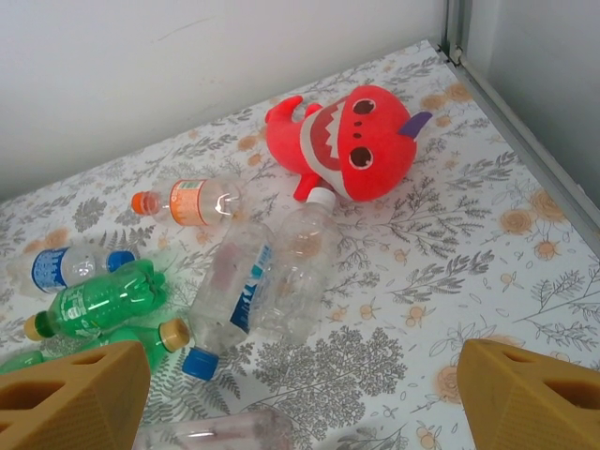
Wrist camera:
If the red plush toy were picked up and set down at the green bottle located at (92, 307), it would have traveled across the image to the left.
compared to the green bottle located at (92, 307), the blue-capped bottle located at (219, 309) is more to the right in this shot.
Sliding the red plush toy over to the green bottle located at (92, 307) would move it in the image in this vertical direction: down.
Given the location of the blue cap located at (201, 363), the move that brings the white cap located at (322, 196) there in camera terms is 11.5cm left, 15.8cm down and 5.9cm back.
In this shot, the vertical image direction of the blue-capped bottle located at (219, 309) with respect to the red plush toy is down.
